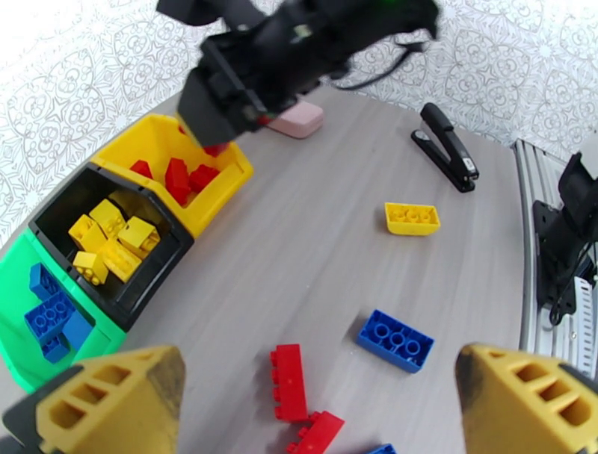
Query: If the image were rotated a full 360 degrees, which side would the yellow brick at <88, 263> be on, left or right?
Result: left
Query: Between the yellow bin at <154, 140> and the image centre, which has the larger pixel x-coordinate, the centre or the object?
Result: the centre
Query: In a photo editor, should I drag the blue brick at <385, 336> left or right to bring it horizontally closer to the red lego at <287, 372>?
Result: left
